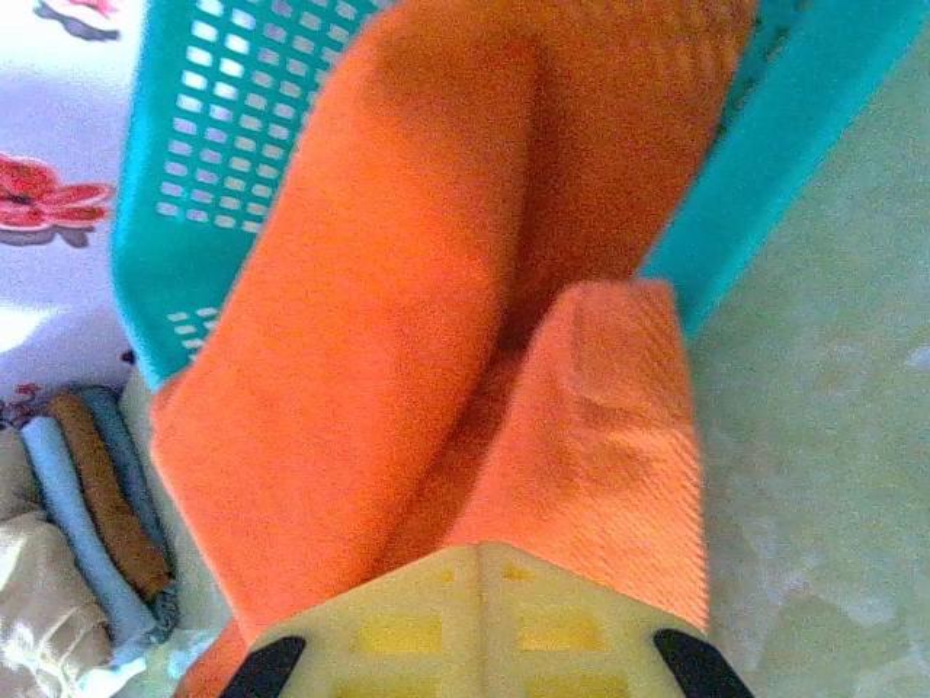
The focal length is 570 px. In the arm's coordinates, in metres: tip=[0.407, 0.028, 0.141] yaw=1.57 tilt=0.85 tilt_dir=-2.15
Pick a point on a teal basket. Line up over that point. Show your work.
Teal basket: pixel (234, 71)
Where the gripper would land: (539, 545)
Error right in the picture ≈ -0.190 m
Error up in the picture ≈ 0.166 m
Picture right, in the arm's axes = (cos(yaw), sin(yaw)) = (cos(1.57), sin(1.57)) = (0.001, 1.000)
Picture up, in the arm's axes = (-sin(yaw), cos(yaw)) = (-1.000, 0.001)
Move = error right * picture right + error up * picture up = -0.190 * (0.001, 1.000) + 0.166 * (-1.000, 0.001) = (-0.166, -0.190) m
Goal = tip + move = (0.407, 0.028) + (-0.166, -0.190) = (0.241, -0.162) m
Length of the move = sqrt((-0.166)^2 + (-0.190)^2) = 0.252 m
Lined up to begin with (within 0.02 m)? 0.252 >= 0.02, so no
